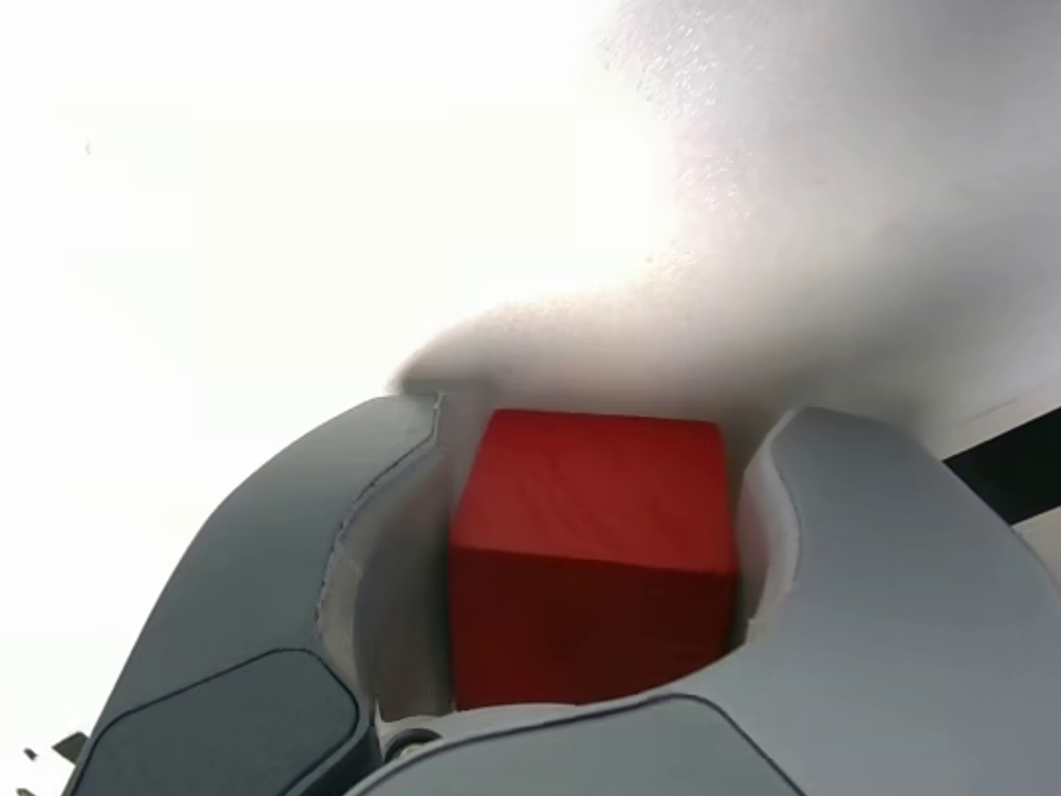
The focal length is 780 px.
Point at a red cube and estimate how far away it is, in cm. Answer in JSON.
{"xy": [591, 542], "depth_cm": 10.6}
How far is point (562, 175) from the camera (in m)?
0.115
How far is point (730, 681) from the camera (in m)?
0.063
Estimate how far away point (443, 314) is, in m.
0.132
